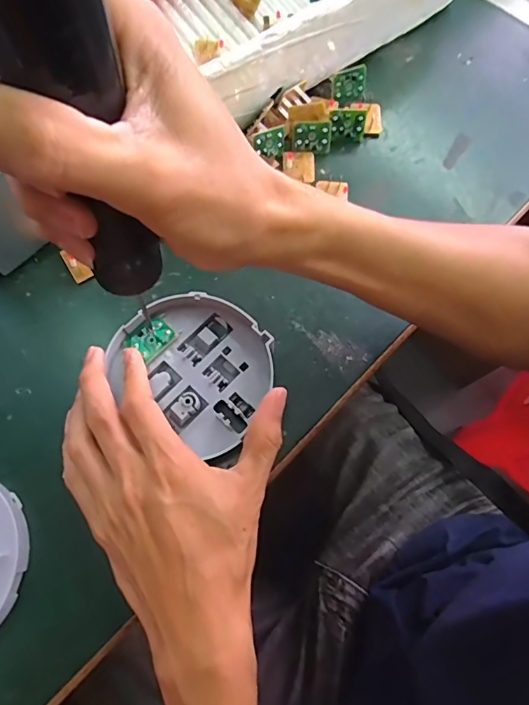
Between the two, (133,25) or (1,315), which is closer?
(133,25)

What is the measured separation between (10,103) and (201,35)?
0.32m

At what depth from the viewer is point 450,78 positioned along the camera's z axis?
40.5 cm

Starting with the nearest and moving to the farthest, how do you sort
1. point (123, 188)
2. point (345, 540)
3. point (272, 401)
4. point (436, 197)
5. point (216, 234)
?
point (123, 188) < point (216, 234) < point (272, 401) < point (436, 197) < point (345, 540)

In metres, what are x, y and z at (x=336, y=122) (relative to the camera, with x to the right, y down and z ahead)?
(0.057, -0.182, 0.365)

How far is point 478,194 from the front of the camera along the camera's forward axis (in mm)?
370

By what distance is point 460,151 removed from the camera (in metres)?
0.38

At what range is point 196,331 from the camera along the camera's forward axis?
30.4 cm

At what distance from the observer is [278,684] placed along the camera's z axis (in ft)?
1.39

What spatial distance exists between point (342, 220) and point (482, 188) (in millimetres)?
234

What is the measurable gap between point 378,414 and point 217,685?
36.6 centimetres

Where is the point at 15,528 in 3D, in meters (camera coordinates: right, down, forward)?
(-0.142, 0.100, 0.262)

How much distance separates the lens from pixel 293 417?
0.976 feet

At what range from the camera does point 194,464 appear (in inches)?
9.88

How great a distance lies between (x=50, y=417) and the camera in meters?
0.29

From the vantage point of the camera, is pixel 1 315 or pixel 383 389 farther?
pixel 383 389

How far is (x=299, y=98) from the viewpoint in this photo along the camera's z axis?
37.4 centimetres

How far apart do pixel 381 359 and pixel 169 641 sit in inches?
8.21

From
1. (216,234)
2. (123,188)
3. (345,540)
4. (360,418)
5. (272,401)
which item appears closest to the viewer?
(123,188)

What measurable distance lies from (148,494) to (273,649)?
0.29m

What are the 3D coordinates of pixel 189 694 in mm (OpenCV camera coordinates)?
(-36, 168, 225)

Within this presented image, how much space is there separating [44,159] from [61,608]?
0.818 ft

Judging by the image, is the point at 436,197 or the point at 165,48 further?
the point at 436,197
